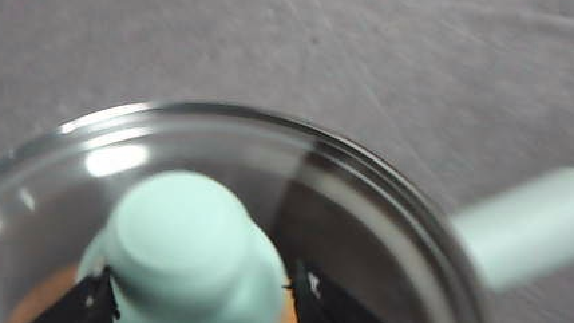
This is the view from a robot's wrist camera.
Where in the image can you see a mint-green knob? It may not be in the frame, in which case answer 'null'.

(189, 260)

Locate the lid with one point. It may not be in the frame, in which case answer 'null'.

(36, 205)

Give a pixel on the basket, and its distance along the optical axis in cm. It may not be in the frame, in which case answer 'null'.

null

